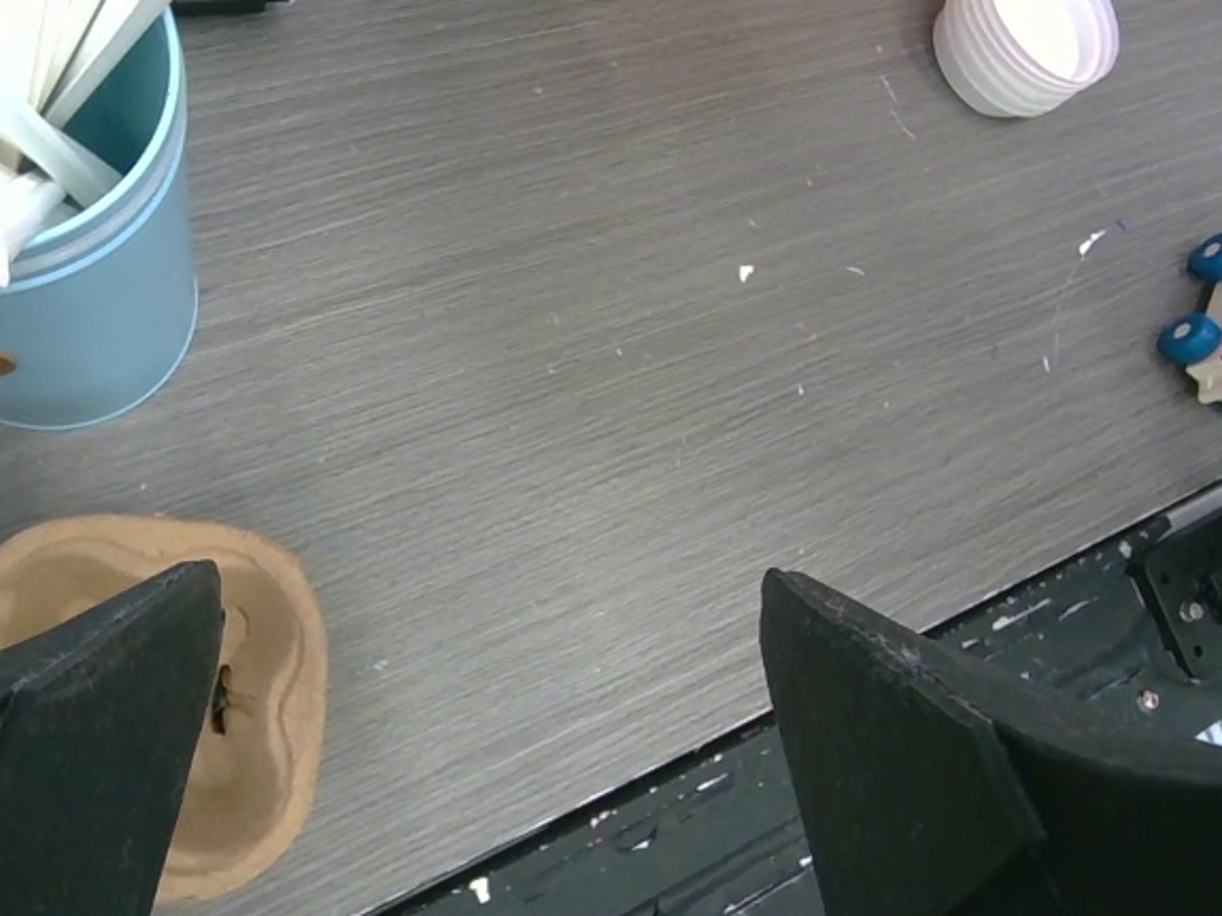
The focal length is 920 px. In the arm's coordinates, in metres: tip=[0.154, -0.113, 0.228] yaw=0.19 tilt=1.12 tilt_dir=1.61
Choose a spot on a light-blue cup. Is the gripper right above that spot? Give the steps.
Light-blue cup: pixel (49, 353)
Spot straight below the gripper: (327, 641)
Error right in the picture ≈ -0.093 m
Error up in the picture ≈ 0.076 m
Picture right, in the arm's axes = (cos(yaw), sin(yaw)) = (cos(0.19), sin(0.19)) = (0.982, 0.189)
Picture up, in the arm's axes = (-sin(yaw), cos(yaw)) = (-0.189, 0.982)
Move = error right * picture right + error up * picture up = -0.093 * (0.982, 0.189) + 0.076 * (-0.189, 0.982) = (-0.106, 0.057) m
Target = tip + move = (0.154, -0.113) + (-0.106, 0.057) = (0.048, -0.056) m
Length of the move = sqrt((-0.106)^2 + 0.057^2) = 0.120 m
Lined up (within 0.02 m)? 0.120 >= 0.02, so no
